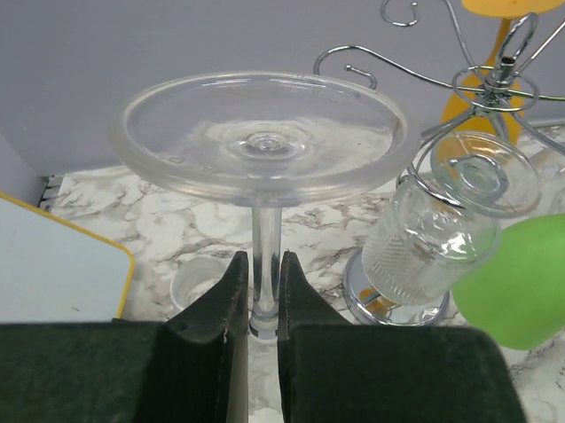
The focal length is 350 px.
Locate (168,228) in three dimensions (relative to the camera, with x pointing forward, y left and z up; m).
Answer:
(0.574, 0.187, -0.028)

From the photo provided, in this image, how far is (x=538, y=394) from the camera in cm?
40.6

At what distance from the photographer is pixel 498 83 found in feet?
0.771

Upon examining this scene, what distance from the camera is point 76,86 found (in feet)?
1.783

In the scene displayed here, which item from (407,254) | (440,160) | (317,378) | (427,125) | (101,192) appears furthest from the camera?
(427,125)

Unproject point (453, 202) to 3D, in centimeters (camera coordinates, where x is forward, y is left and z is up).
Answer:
(17.8, -8.8, 0.5)

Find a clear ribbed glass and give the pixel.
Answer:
[428, 243]

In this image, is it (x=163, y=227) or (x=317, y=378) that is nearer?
(x=317, y=378)

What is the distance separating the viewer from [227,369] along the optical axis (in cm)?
5.5

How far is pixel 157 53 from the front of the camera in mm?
518

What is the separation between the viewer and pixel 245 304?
3.67 inches

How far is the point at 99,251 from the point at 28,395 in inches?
19.60

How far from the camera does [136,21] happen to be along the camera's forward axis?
0.480m

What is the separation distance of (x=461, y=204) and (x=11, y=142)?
72.3 centimetres

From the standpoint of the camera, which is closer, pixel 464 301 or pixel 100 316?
pixel 464 301

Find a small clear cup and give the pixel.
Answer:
(196,281)

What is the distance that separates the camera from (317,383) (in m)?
0.030

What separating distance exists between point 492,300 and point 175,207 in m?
0.490

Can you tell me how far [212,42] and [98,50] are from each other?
0.165 meters
